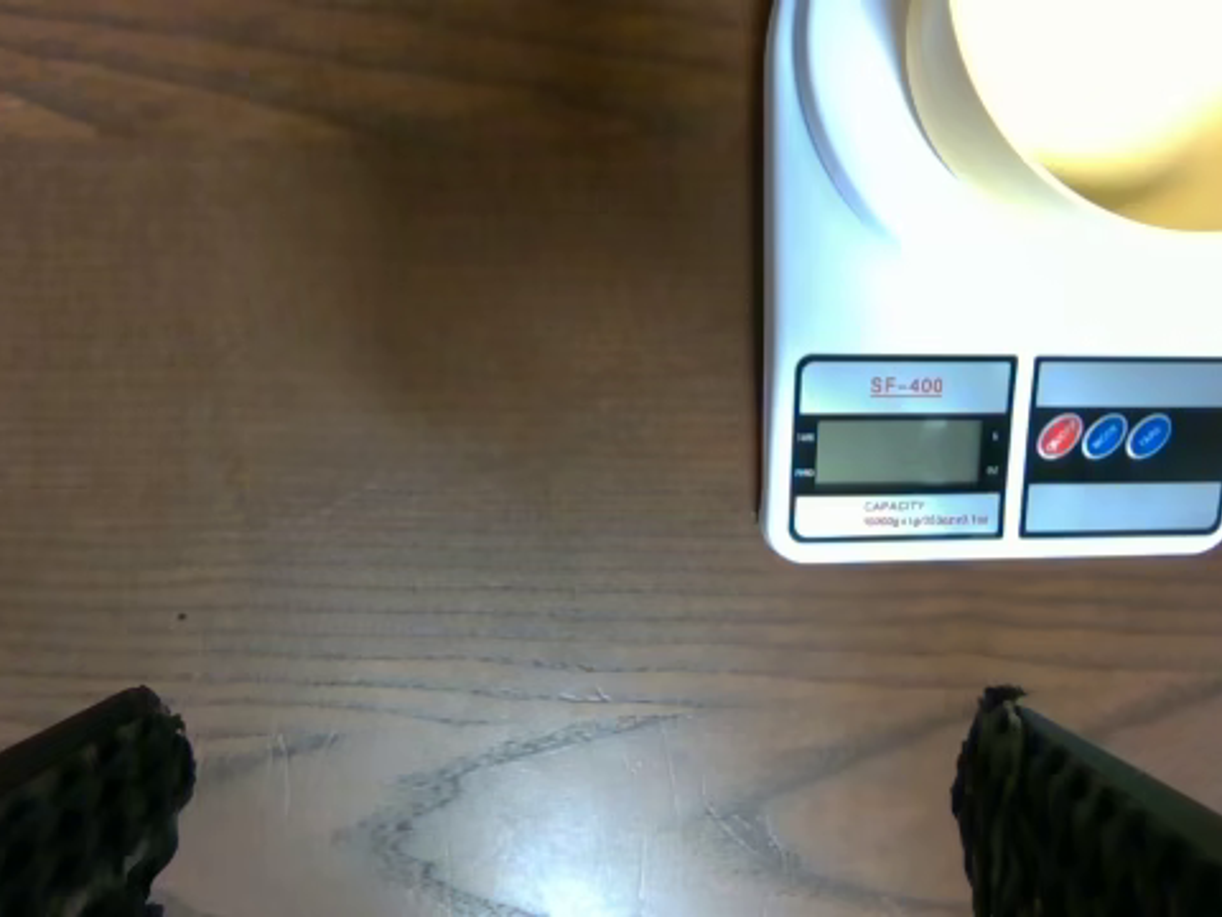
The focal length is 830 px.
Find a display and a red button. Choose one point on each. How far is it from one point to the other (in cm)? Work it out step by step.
Display: at (912, 449), depth ≈ 24.5 cm
Red button: at (1060, 436), depth ≈ 24.9 cm
Offset in the image plane ≈ 4.7 cm
Depth offset = 24.9 - 24.5 = 0.4 cm
Total distance = sqrt(offset in the image plane^2 + depth offset^2) = sqrt(4.7^2 + 0.4^2) = 4.7 cm
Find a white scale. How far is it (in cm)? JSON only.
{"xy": [1014, 357], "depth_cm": 24.3}
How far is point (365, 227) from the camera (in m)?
0.247
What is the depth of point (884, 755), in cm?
26.7
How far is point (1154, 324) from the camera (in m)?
0.246
